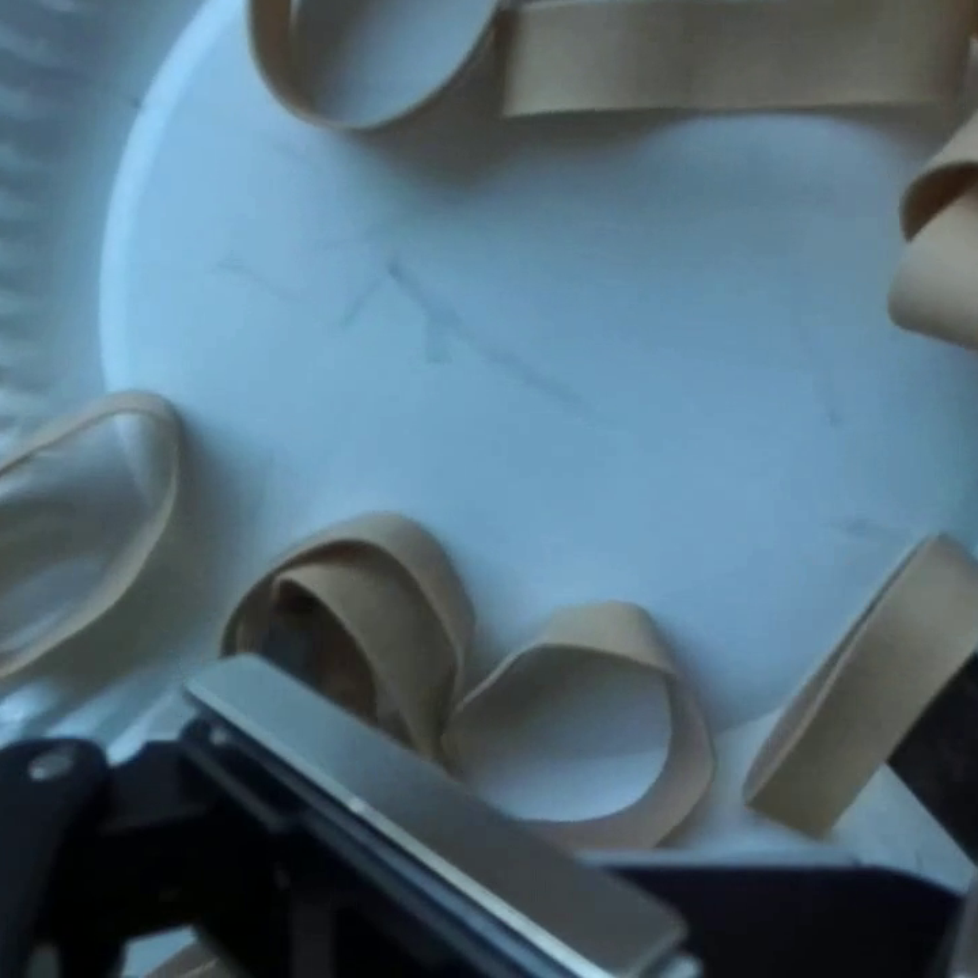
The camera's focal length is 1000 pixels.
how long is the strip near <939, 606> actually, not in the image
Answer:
around 0.049m
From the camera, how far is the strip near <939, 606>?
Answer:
around 0.144m
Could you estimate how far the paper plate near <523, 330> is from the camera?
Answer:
around 0.151m
